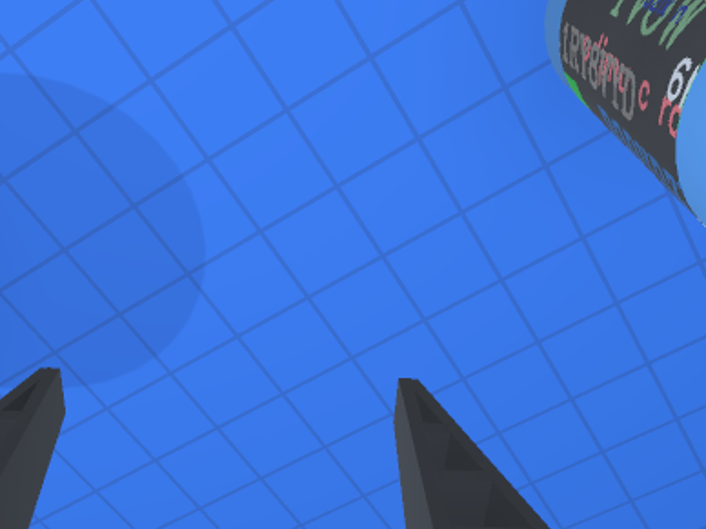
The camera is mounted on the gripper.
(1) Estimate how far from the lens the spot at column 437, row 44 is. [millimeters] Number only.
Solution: 230
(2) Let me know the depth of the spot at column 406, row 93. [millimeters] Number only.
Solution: 236
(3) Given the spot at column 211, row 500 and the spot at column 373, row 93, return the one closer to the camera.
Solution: spot at column 373, row 93
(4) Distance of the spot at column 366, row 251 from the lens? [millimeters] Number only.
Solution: 257
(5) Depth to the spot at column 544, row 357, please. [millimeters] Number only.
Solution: 278
